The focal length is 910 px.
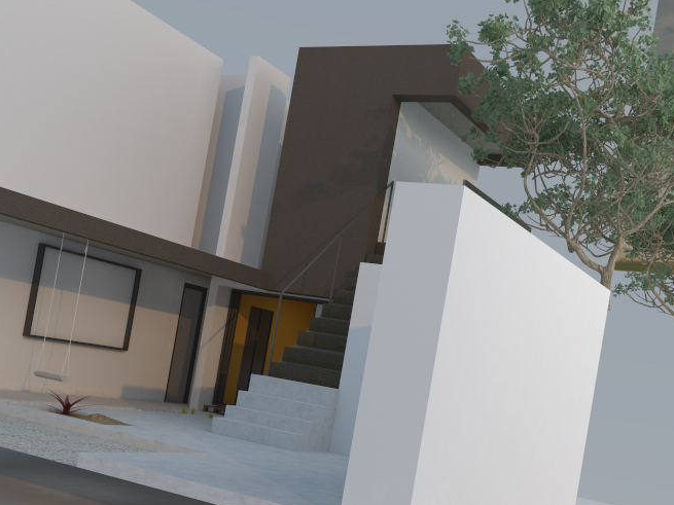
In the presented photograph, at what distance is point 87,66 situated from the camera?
520 inches

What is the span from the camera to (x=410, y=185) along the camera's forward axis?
599 cm

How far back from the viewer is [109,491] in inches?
383

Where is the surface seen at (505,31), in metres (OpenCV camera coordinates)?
(1.73, -2.24, 9.51)

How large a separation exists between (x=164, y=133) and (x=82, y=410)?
557 cm

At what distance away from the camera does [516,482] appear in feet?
24.0

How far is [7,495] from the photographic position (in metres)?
8.62

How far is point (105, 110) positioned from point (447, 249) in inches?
353

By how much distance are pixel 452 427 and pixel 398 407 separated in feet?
1.70

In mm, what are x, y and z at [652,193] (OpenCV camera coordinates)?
(5984, -1109, 17205)

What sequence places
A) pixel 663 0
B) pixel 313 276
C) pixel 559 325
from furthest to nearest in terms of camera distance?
pixel 663 0 → pixel 313 276 → pixel 559 325

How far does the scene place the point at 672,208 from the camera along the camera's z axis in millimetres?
15867

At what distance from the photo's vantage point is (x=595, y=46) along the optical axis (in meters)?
9.90

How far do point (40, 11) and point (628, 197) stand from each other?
8013 millimetres

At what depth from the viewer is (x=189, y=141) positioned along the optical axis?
15.2 m

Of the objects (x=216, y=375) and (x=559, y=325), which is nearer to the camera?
(x=559, y=325)

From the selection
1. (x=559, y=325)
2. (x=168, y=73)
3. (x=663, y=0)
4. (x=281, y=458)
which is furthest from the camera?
(x=663, y=0)

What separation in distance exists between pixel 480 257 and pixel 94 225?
601 cm

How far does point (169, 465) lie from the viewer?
7.03 m

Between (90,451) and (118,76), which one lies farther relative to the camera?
(118,76)

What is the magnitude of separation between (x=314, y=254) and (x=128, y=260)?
291 cm

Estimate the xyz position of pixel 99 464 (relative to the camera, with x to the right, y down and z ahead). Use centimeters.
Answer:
(-180, 160, 683)

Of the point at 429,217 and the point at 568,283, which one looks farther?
the point at 568,283
